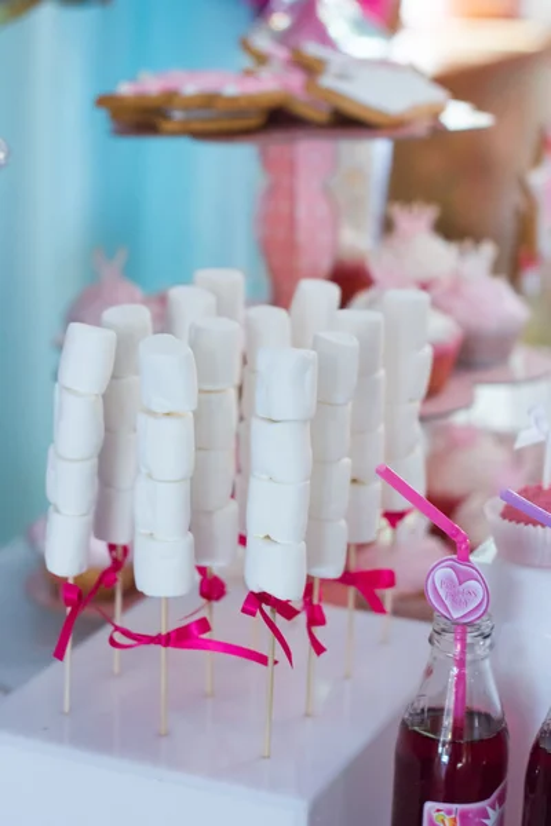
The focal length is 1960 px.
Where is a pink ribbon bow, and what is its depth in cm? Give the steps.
Location: (182, 640)
Edge pixels: (110, 633), (265, 654)
Size in the image = sqrt((265 - 110)^2 + (654 - 633)^2) = 156 px
Real size ≈ 7.0 cm
Depth = focal length * real size / size in the image = 1960 * 7.0 / 156 = 87.9 cm
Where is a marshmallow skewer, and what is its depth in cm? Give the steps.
Location: (278, 485)
Edge pixels: (265, 755), (287, 347)
Size in the image = sqrt((287 - 265)^2 + (755 - 347)^2) = 409 px
Real size ≈ 17.2 cm
Depth = focal length * real size / size in the image = 1960 * 17.2 / 409 = 82.4 cm
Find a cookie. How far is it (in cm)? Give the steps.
Location: (379, 92)
Edge pixels: (307, 83), (446, 102)
Size in the image = sqrt((446 - 307)^2 + (102 - 83)^2) = 140 px
Real size ≈ 10.2 cm
Depth = focal length * real size / size in the image = 1960 * 10.2 / 140 = 142.8 cm
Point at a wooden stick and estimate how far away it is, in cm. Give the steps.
Location: (270, 691)
Edge pixels: (266, 756), (274, 609)
Size in the image = sqrt((274 - 266)^2 + (756 - 609)^2) = 147 px
Real size ≈ 6.5 cm
Depth = focal length * real size / size in the image = 1960 * 6.5 / 147 = 86.7 cm
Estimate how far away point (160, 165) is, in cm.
196.9
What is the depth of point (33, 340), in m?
1.598
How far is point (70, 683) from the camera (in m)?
0.937
